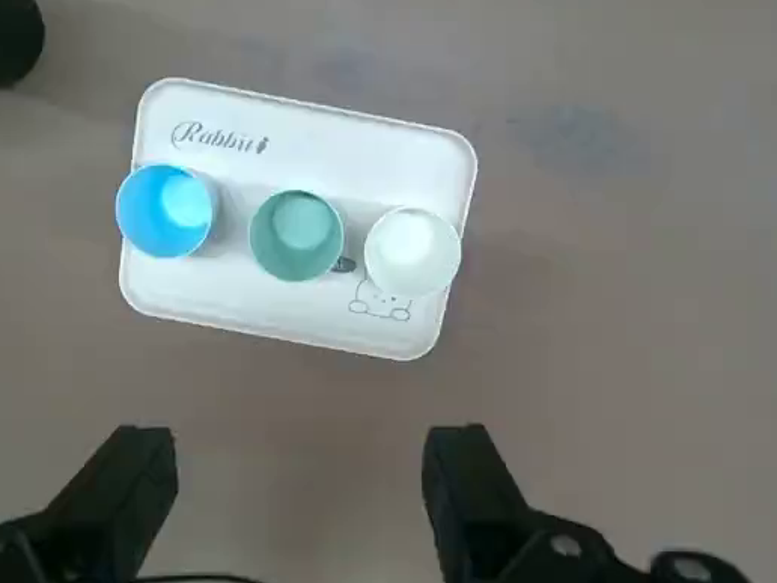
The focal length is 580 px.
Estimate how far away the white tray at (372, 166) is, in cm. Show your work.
Actual size ≈ 22.1 cm
Opposite edges: (270, 336), (313, 105)
Size in pixels = √((313 - 270)² + (336 - 105)²) = 235 px
Depth = focal length · actual size / size in pixels = 580 · 22.1 / 235 = 54.5 cm
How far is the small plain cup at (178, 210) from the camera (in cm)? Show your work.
Actual size ≈ 8.5 cm
Opposite edges: (116, 210), (216, 210)
Size in pixels = 216 - 116 = 100 px
Depth = focal length · actual size / size in pixels = 580 · 8.5 / 100 = 49.3 cm
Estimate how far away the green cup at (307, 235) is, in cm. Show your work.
Actual size ≈ 8.1 cm
Opposite edges: (250, 235), (344, 235)
Size in pixels = 344 - 250 = 94 px
Depth = focal length · actual size / size in pixels = 580 · 8.1 / 94 = 50.0 cm
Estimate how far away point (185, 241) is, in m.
0.482
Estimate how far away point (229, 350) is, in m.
0.571
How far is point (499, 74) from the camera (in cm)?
51.6
